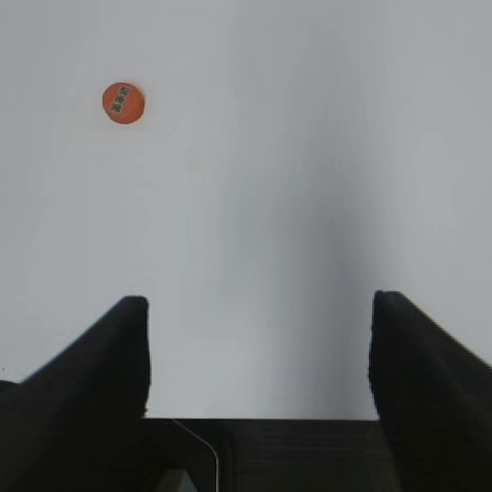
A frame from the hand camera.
Q: How far are the gripper fingertips from the orange cap? [inches] Round it. Number only.
A: 12
